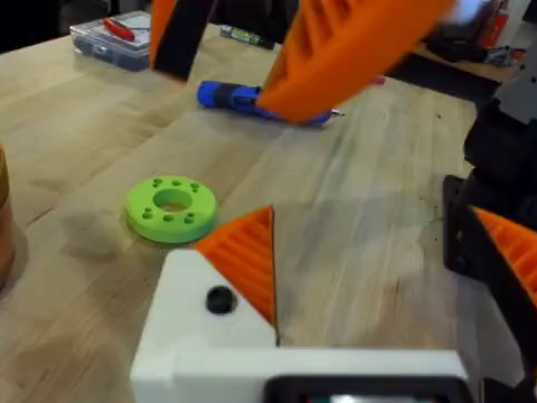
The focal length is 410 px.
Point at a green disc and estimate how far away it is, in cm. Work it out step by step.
Position in the image: (170, 200)
Endpoints: (126, 209), (216, 209)
Span in pixels = 216 − 126 = 90 px
Actual span ≈ 8.4 cm
Depth = focal length × actual span ÷ span in pixels = 410 × 8.4 ÷ 90 = 38.3 cm
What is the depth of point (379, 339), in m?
0.342
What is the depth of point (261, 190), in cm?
47.9
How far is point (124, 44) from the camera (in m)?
0.672
